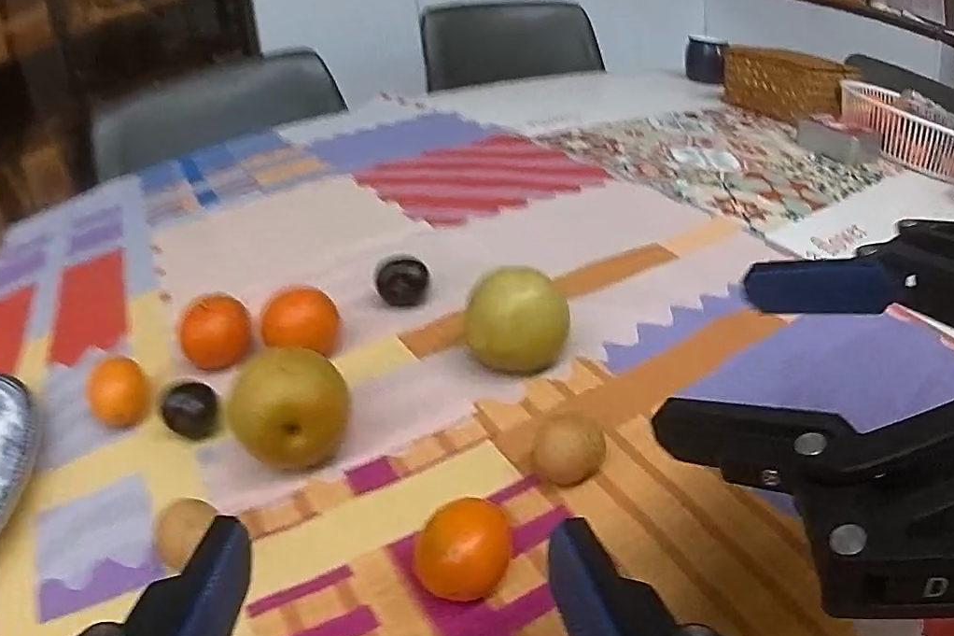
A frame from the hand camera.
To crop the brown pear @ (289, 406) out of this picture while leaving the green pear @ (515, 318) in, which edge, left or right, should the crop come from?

Left

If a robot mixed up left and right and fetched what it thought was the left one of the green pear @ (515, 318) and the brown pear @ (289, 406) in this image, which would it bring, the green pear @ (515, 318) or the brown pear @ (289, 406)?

The green pear

